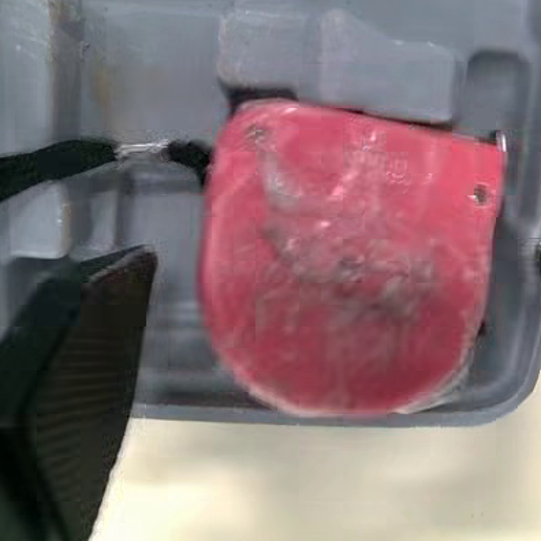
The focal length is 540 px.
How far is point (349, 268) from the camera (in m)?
0.096
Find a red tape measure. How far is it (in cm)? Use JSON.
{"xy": [347, 250], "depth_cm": 9.6}
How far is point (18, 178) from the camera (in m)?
0.097
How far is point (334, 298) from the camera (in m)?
0.095
